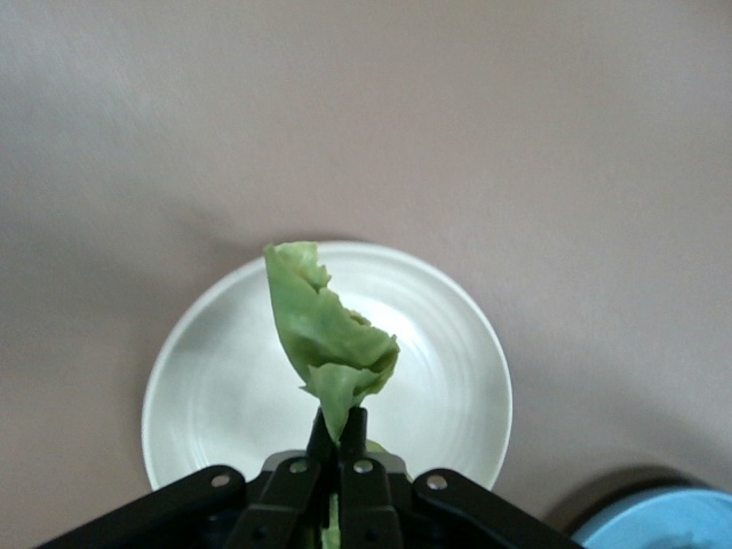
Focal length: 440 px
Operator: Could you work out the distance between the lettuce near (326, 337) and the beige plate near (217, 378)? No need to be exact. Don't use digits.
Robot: twelve centimetres
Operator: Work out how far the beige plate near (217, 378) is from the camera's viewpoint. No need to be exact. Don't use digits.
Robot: twenty-three centimetres
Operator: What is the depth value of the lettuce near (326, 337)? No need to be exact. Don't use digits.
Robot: fourteen centimetres
